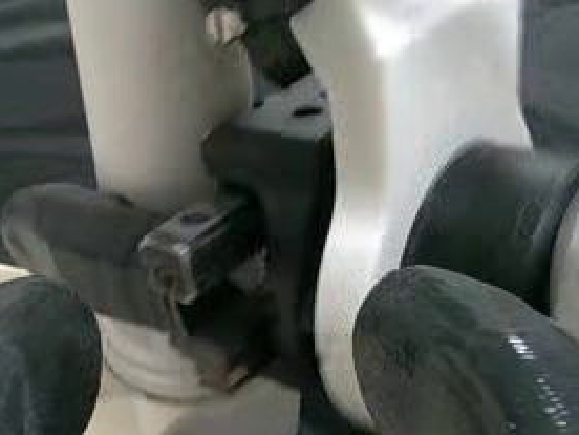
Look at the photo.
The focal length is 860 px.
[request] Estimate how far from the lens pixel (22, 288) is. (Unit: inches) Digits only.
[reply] 4.0
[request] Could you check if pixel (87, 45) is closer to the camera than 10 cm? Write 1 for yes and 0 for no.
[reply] 0
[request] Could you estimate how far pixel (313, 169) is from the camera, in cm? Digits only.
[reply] 14.3
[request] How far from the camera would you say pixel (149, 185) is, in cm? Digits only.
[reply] 16.9
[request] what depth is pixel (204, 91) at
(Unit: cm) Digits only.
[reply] 15.8
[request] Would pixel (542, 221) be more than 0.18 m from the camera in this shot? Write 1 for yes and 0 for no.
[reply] 0
